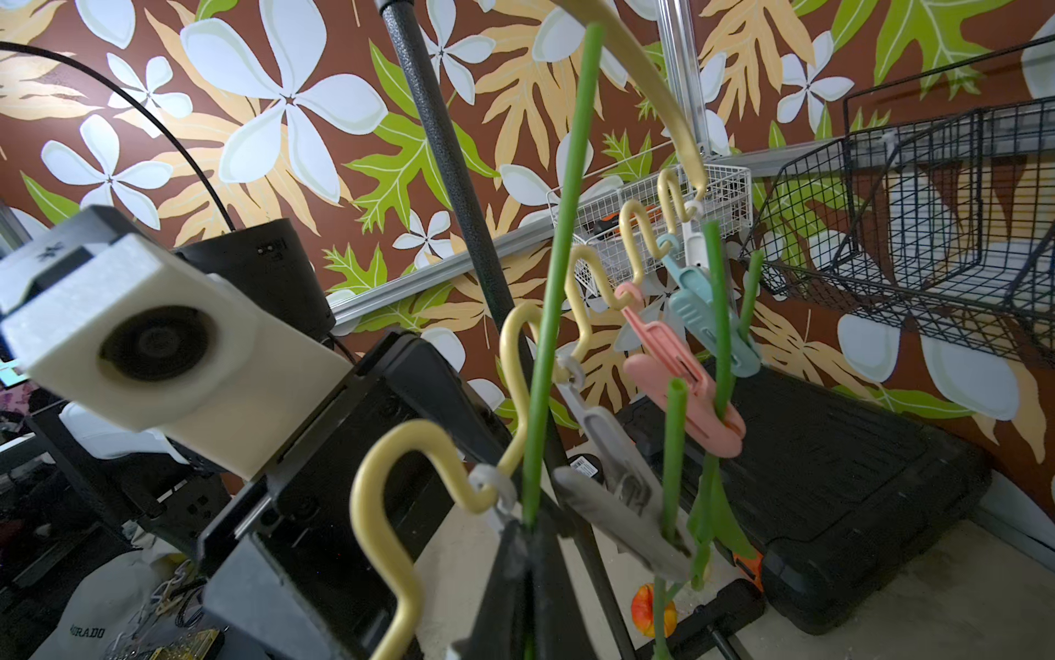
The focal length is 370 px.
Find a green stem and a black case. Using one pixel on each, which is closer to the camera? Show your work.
Green stem: pixel (595, 31), depth ~ 9.3 cm
Black case: pixel (848, 482), depth ~ 41.2 cm
Depths: 9.3 < 41.2
Closer to the camera: green stem
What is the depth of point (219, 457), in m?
0.118
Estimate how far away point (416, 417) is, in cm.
14.8
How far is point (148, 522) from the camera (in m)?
0.364
